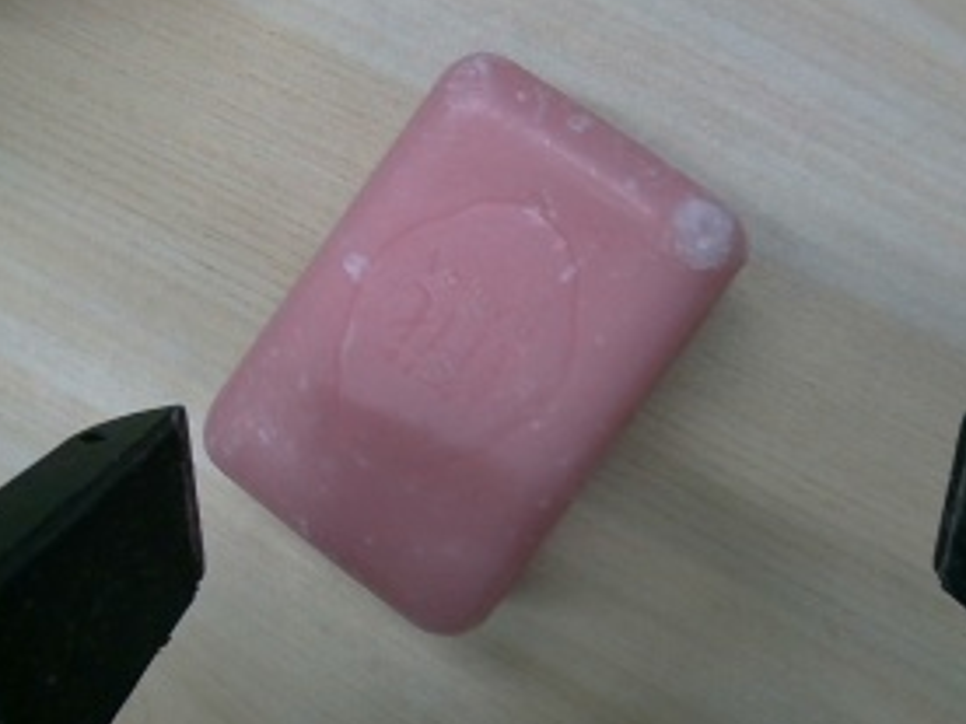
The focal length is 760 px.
- How much is the width of the pink soap bar seen at (530,257)? [cm] Tell me briefly.
- About 4.9cm across.
- Please tell me how long the pink soap bar seen at (530,257) is. [cm] Tell me briefly.
- About 7.3cm.
